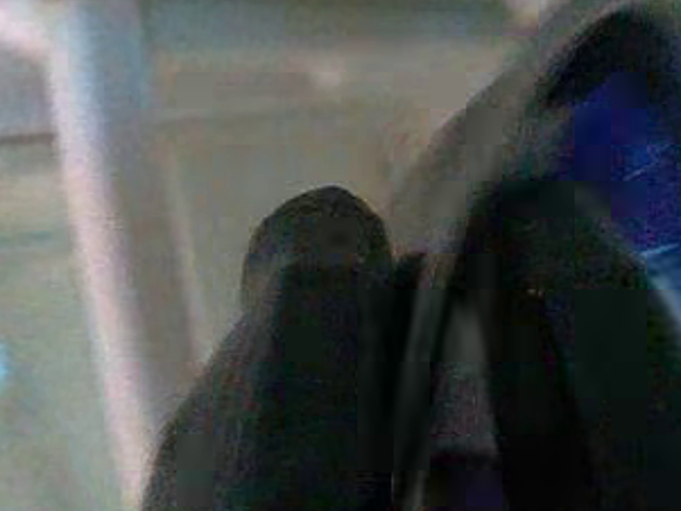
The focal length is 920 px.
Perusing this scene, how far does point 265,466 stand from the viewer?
6.1 centimetres

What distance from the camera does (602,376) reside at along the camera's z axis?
64 millimetres

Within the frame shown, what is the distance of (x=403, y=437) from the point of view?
72 mm

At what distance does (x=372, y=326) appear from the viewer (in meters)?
0.070

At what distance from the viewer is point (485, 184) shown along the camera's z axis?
0.278 feet

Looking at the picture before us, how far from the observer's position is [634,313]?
68mm

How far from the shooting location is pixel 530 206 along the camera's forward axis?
80 mm

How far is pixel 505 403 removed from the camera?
7.3cm
